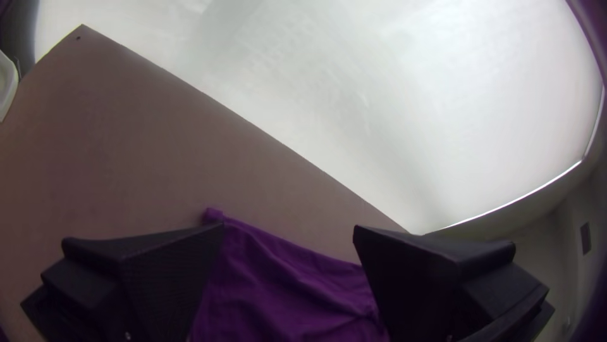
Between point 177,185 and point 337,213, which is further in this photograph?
point 337,213

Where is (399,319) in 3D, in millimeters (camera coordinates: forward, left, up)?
(62, -43, -55)

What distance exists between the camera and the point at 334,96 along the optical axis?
40.1cm

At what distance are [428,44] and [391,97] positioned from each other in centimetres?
13.9

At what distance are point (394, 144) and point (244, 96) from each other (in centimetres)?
37.3

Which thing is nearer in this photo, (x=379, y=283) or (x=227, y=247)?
(x=379, y=283)

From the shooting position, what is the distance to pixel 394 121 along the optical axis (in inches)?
17.24

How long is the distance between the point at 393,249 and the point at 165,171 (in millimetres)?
210

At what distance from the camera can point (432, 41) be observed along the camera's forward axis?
0.876 feet

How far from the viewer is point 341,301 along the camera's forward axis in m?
0.293

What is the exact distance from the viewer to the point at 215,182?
0.237 m

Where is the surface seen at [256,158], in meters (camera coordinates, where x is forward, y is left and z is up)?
(0.293, 0.043, 0.023)

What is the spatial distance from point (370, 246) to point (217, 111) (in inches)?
10.01

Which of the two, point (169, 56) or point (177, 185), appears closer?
point (177, 185)

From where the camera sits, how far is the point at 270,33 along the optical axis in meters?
0.298

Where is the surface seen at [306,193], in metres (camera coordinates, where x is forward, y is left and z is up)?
(0.342, -0.030, -0.029)

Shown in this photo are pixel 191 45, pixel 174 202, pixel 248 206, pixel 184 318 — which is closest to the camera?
pixel 184 318

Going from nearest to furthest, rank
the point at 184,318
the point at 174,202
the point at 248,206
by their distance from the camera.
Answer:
1. the point at 184,318
2. the point at 174,202
3. the point at 248,206

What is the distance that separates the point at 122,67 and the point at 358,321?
0.532m

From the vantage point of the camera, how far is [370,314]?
333mm

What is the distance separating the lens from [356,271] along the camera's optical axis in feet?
1.168

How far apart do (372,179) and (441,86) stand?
0.349 m

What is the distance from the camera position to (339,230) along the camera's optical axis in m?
0.369
